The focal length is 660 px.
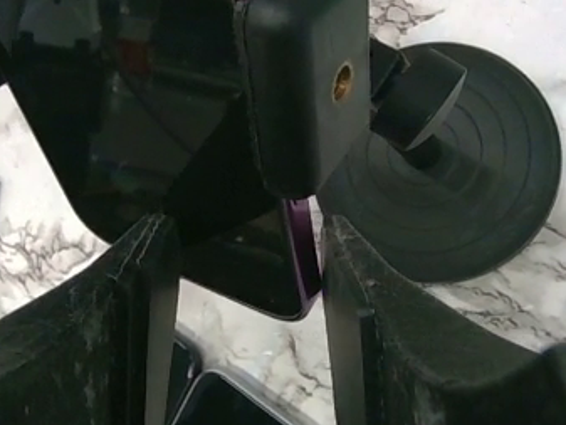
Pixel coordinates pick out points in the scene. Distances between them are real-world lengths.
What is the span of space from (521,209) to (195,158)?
0.20 m

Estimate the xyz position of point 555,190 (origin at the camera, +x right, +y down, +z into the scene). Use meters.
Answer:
(0.114, -0.009, 0.277)

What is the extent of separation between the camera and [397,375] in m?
0.07

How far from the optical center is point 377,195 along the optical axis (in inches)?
11.93

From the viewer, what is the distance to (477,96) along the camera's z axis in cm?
29.1

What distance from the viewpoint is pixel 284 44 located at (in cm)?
8.6

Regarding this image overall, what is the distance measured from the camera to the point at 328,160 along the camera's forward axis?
106 millimetres

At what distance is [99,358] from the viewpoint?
0.09 metres

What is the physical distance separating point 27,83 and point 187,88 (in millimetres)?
46

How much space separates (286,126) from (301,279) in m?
0.05

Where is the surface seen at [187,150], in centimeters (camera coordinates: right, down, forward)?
(-1.7, -1.1, 11.9)

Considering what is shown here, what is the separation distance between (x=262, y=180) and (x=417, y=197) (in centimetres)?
19.5

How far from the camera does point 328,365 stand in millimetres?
315

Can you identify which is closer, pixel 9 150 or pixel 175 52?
pixel 175 52

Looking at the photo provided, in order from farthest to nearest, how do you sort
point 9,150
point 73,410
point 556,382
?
point 9,150 → point 73,410 → point 556,382

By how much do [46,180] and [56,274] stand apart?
5.9cm

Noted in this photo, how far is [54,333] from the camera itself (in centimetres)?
8.3

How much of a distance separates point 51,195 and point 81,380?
33.9cm

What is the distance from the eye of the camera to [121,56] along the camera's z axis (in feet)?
0.36

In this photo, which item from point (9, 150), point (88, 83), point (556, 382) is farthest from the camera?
point (9, 150)

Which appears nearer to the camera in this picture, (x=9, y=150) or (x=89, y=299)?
(x=89, y=299)

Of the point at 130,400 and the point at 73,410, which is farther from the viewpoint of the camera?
the point at 130,400

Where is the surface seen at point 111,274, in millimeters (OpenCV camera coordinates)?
(-27, 10, 106)
